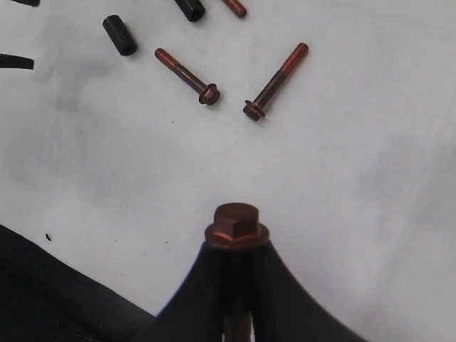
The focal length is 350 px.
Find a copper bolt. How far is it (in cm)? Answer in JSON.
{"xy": [236, 229], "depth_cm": 10.3}
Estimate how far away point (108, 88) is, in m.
0.334
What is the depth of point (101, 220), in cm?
32.5
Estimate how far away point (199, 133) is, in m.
0.310
